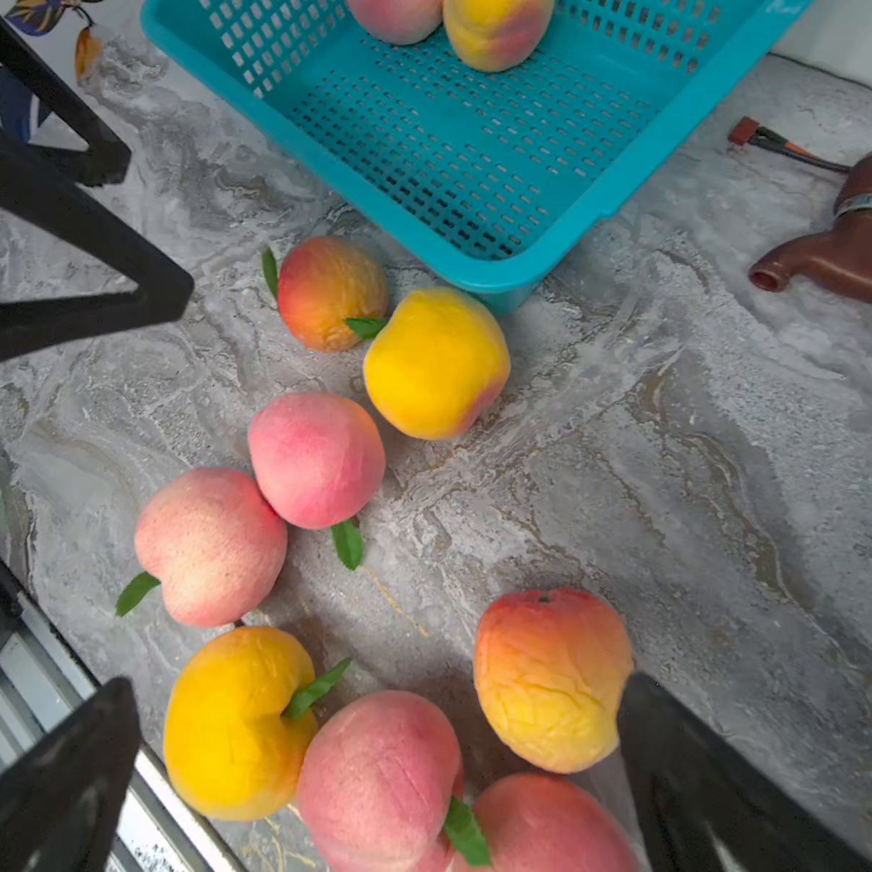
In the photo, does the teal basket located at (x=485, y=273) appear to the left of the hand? nope
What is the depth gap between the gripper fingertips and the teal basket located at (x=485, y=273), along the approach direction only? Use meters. around 0.158 m
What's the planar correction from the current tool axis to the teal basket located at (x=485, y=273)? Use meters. 0.043 m to the right / 0.048 m up
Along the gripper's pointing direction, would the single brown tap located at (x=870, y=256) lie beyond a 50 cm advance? nope
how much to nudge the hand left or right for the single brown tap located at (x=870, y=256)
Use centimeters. 25.3 cm to the right
